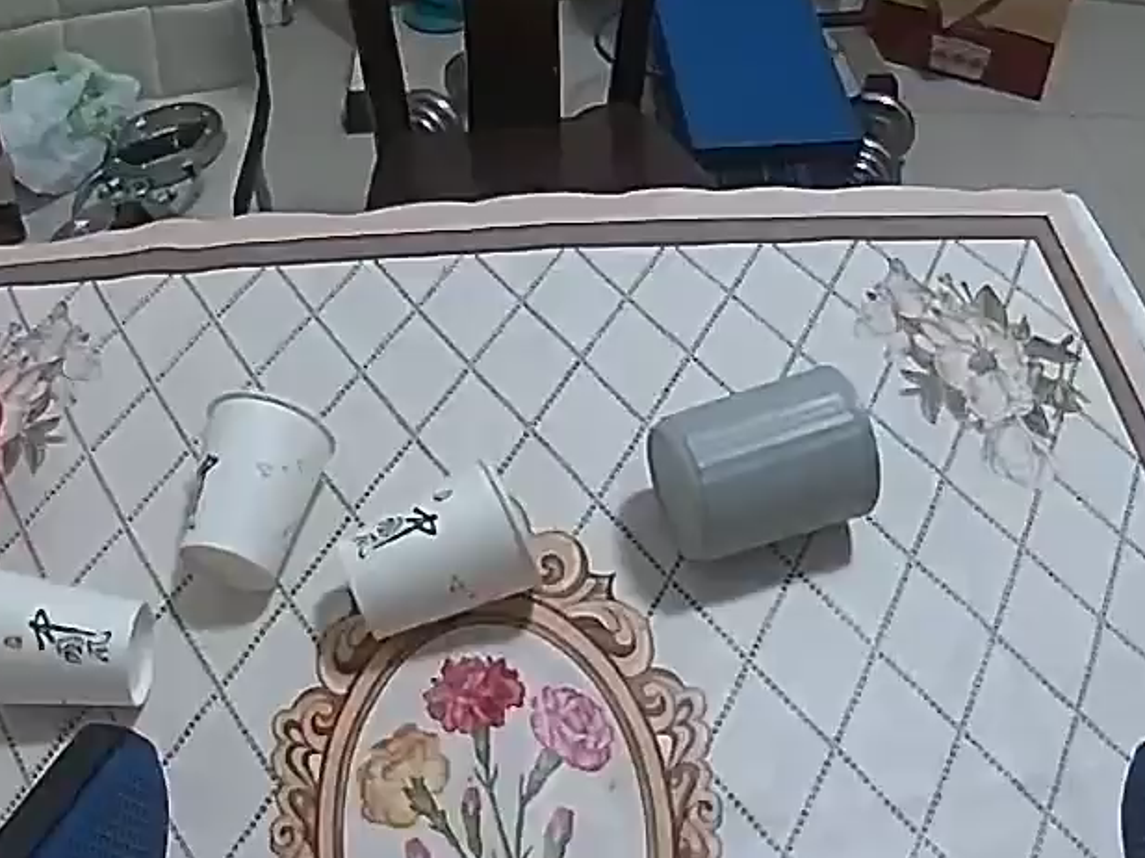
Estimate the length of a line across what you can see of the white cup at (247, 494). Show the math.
Real size ≈ 10.1 cm
Endpoints: (217, 581), (281, 399)
Size in pixels = √((281 − 217)² + (581 − 399)²) = 193 px
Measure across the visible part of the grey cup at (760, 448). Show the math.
Real size ≈ 7.7 cm
Endpoints: (742, 393), (789, 535)
Size in pixels = √((789 − 742)² + (535 − 393)²) = 150 px
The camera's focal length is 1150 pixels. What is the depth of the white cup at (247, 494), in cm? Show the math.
Distance = focal length × real size / size in pixels = 1150 × 10.1 / 193 = 60.2 cm
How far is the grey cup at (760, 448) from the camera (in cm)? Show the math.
Distance = focal length × real size / size in pixels = 1150 × 7.7 / 150 = 59.0 cm
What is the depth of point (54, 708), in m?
0.530
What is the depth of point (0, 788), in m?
0.498
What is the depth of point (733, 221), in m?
0.799
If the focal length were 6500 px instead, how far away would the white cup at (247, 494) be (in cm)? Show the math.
Distance = focal length × real size / size in pixels = 6500 × 10.1 / 193 = 340.2 cm
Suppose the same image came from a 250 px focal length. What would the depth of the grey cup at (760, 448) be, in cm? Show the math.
Distance = focal length × real size / size in pixels = 250 × 7.7 / 150 = 12.8 cm
